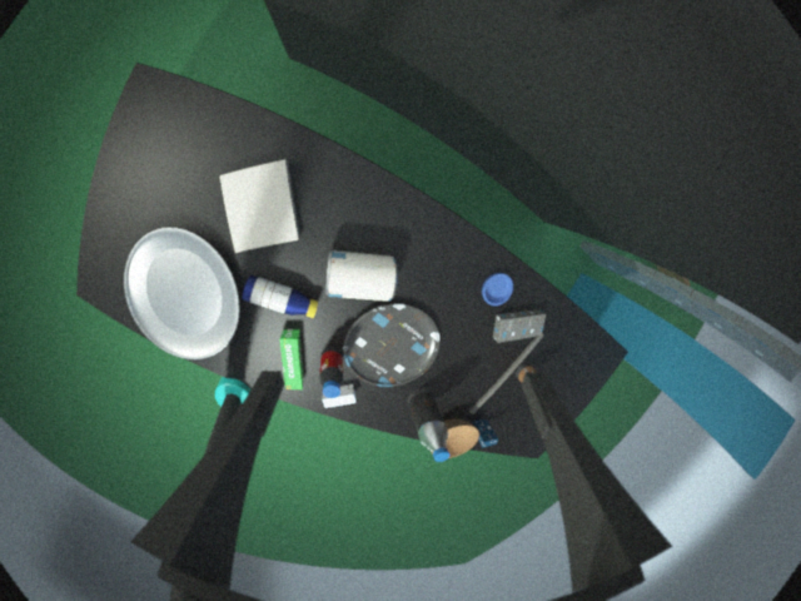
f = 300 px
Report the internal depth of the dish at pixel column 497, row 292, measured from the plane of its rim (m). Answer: approximately 0.012 m
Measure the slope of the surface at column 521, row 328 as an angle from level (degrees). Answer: approximately 0 degrees
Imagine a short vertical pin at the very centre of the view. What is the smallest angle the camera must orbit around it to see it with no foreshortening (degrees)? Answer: approximately 64 degrees
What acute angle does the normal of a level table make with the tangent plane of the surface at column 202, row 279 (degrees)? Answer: approximately 90 degrees
